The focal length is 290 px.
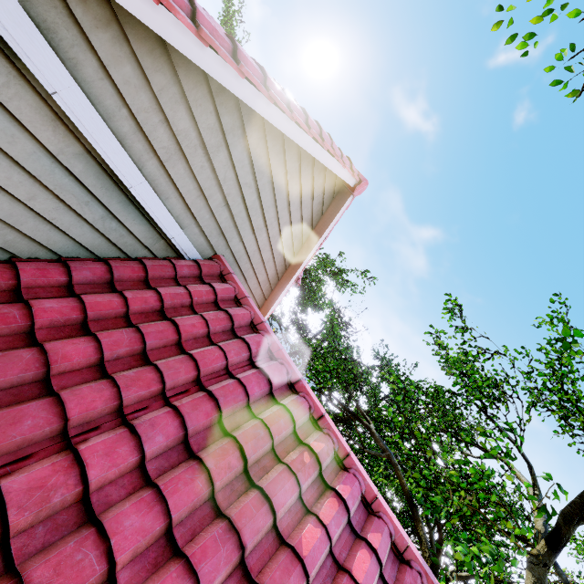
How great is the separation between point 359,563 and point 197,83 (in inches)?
195

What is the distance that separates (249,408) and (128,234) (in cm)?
260

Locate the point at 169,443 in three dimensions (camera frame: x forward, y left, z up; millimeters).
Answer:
(2705, 1137, -1399)

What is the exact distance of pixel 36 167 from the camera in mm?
2492

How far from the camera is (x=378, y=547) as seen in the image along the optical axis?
3.19 m

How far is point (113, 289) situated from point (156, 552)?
2.62 m

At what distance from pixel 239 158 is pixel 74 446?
3362 millimetres

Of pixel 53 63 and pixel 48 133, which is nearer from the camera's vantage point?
pixel 53 63

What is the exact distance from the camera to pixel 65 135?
244cm

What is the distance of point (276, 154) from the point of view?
13.0 feet

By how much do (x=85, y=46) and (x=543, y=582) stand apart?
31.7ft

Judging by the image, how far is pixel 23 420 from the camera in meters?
2.19

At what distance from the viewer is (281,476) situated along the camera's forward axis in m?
3.09

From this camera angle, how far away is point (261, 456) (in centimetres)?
318

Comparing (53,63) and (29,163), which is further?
(29,163)

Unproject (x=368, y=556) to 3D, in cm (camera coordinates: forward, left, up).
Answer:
(308, -80, -279)

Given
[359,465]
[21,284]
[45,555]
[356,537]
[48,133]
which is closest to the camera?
[45,555]

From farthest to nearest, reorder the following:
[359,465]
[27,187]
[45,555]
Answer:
[359,465]
[27,187]
[45,555]

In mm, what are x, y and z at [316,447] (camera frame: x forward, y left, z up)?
(3580, -296, -1908)

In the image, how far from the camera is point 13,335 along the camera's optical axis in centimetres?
259

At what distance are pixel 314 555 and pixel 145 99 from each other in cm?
445

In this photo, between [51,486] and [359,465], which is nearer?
[51,486]

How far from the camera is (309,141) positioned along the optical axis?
374 cm
